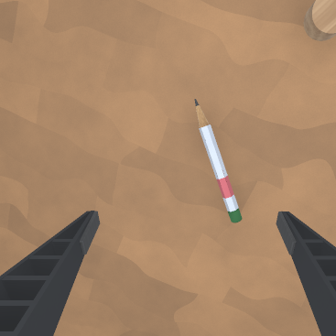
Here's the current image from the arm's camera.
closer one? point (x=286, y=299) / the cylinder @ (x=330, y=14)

Pretty sure it's the cylinder @ (x=330, y=14).

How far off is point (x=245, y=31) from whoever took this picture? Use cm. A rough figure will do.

Its depth is about 21 cm.

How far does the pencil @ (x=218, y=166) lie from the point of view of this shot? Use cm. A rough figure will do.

It's about 23 cm away.

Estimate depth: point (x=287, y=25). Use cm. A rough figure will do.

Point (x=287, y=25) sits about 20 cm away.

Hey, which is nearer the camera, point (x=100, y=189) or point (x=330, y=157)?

Point (x=330, y=157), it seems.

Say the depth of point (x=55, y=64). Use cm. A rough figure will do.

25 cm, roughly.

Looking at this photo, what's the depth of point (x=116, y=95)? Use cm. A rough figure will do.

Roughly 24 cm.

